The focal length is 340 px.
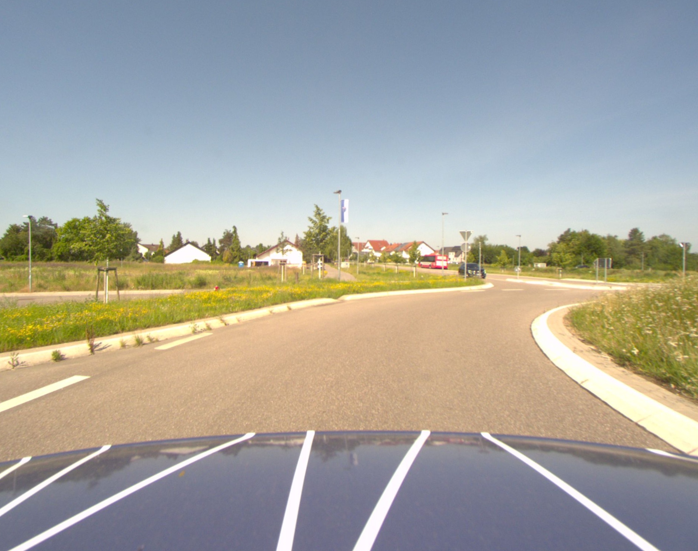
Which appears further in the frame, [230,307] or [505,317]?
[505,317]

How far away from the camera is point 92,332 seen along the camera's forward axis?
239 inches

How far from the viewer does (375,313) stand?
1102 cm

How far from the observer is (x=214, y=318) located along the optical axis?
340 inches

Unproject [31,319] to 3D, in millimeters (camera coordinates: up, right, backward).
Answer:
(-959, -6918, -6707)

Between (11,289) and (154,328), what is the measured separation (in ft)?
73.1

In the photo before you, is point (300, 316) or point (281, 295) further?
point (281, 295)

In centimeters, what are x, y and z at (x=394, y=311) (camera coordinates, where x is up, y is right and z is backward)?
(-117, 141, -1153)

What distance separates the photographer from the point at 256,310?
1012 centimetres

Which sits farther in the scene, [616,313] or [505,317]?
[505,317]

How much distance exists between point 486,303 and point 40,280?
95.6ft

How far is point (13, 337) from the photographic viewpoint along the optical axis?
18.7 feet

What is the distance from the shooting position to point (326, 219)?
19.5 metres

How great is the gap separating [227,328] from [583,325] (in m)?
8.16

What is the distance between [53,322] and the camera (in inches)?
259

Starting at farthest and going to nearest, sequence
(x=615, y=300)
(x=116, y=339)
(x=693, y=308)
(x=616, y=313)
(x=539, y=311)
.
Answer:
(x=539, y=311) > (x=615, y=300) > (x=616, y=313) > (x=693, y=308) > (x=116, y=339)

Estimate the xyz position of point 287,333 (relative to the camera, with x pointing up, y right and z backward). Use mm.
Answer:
(-1362, -1506, -8062)

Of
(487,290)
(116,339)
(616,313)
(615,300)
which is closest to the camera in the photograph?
(116,339)

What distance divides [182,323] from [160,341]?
119 centimetres

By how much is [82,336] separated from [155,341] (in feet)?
4.15

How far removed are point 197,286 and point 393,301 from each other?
51.7 ft

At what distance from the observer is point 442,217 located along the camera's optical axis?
116 feet

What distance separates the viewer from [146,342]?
628 centimetres
